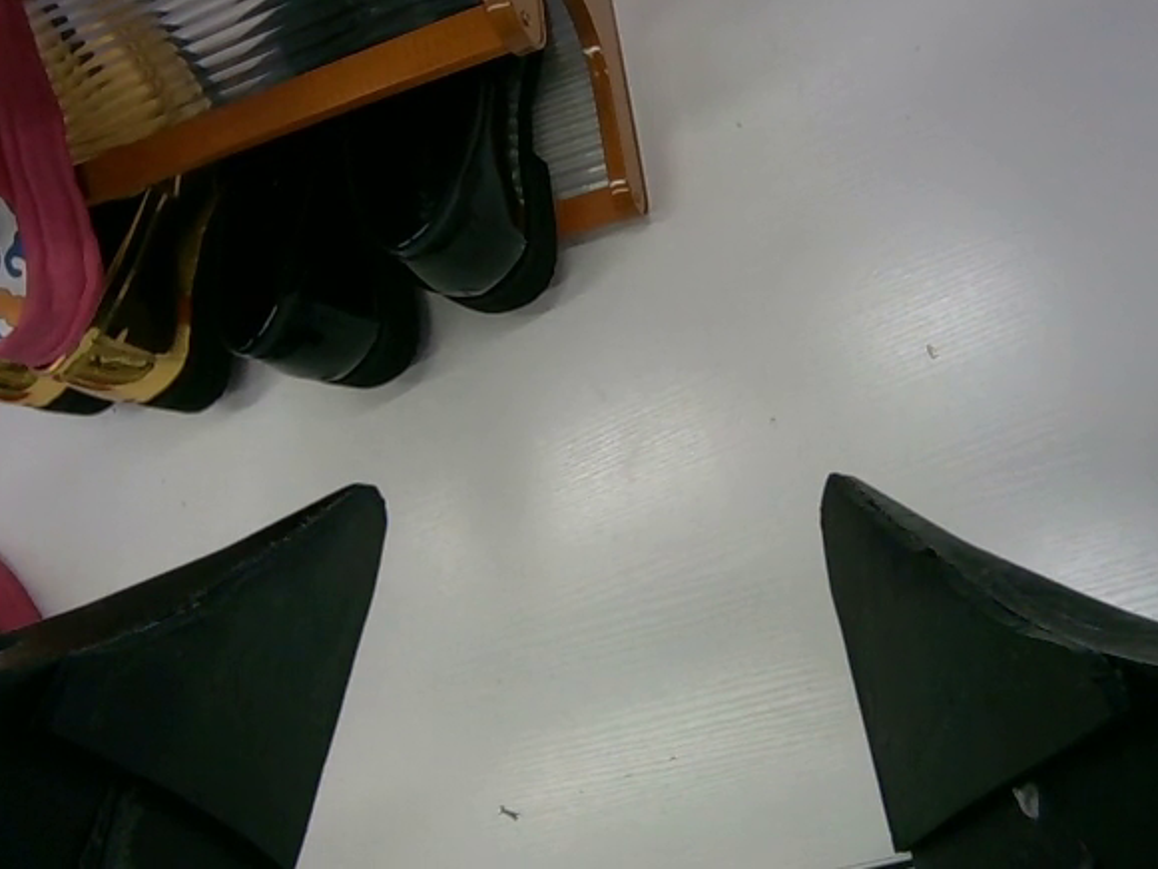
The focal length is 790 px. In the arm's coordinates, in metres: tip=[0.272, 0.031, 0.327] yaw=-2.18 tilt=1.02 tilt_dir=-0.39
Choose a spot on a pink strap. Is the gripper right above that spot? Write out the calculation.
Pink strap: pixel (28, 156)
Spot straight below the gripper: (805, 485)
Error right in the image ~ -0.320 m
Error up in the image ~ 0.155 m
Image right, in the arm's axes = (cos(yaw), sin(yaw)) = (cos(-2.18), sin(-2.18)) = (-0.572, -0.820)
Image up, in the arm's axes = (-sin(yaw), cos(yaw)) = (0.820, -0.572)
Move = error right * image right + error up * image up = -0.320 * (-0.572, -0.820) + 0.155 * (0.820, -0.572) = (0.310, 0.174) m
Goal = tip + move = (0.272, 0.031) + (0.310, 0.174) = (0.582, 0.205) m
Length of the move = sqrt(0.310**2 + 0.174**2) = 0.355 m
Lined up (within 0.02 m)? 0.355 >= 0.02, so no
